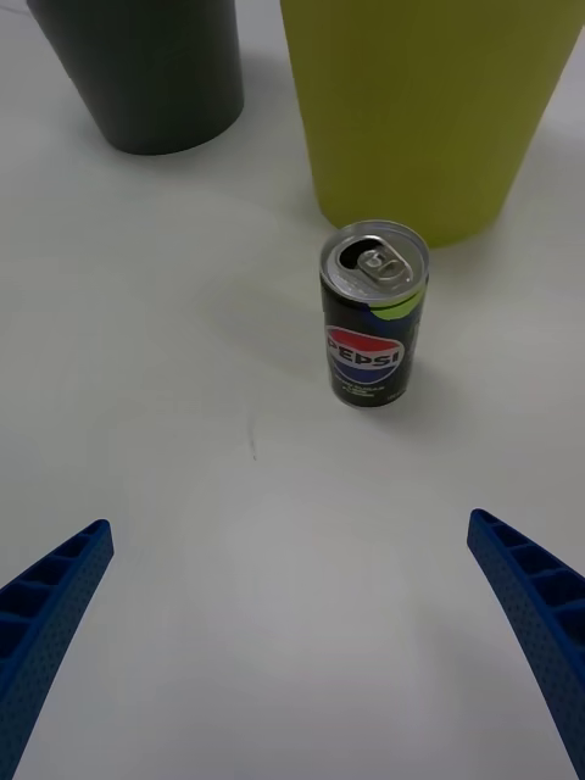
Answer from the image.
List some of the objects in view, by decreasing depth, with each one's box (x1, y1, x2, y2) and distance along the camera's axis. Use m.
yellow-green bucket: [282, 0, 585, 245], 0.267 m
black pepsi can: [321, 221, 429, 407], 0.219 m

